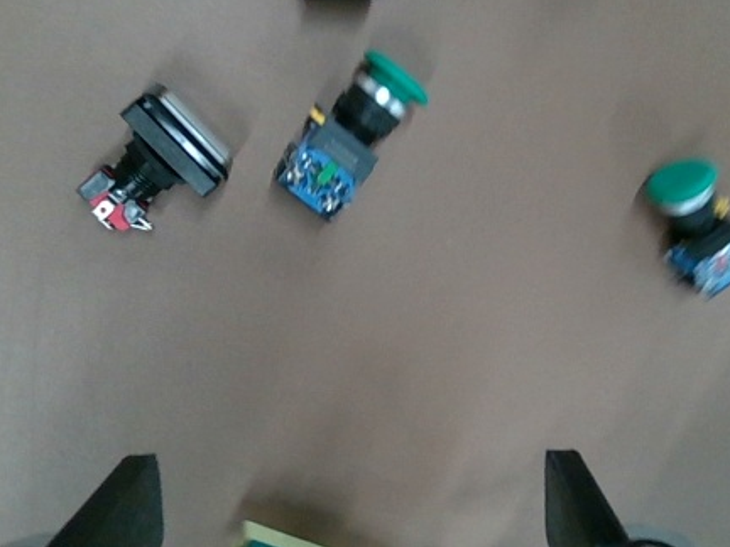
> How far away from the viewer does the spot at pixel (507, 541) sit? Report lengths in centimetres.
About 43 cm
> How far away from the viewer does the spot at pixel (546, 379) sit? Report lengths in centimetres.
About 40 cm
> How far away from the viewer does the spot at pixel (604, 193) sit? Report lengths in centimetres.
About 37 cm
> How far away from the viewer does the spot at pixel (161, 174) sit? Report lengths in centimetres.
About 29 cm
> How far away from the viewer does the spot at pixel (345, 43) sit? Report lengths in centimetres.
About 31 cm
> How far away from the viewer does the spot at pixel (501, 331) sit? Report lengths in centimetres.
About 38 cm
